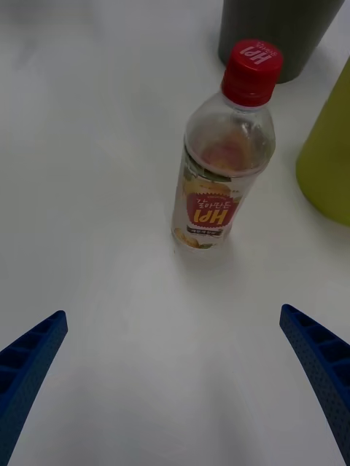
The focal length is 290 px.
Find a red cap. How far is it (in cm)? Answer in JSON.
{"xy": [251, 71], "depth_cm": 14.9}
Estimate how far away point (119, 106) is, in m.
0.428
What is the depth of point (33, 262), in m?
0.302
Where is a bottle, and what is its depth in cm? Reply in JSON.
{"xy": [225, 146], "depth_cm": 18.8}
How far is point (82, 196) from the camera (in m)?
0.349
